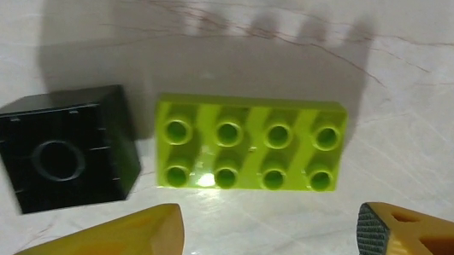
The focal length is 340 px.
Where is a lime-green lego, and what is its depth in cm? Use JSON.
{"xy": [221, 142], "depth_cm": 10.7}
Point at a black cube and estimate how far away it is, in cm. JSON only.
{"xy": [66, 142], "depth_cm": 9.4}
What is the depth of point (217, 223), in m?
0.13
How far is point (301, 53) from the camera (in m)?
0.12
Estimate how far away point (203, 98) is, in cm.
11.3
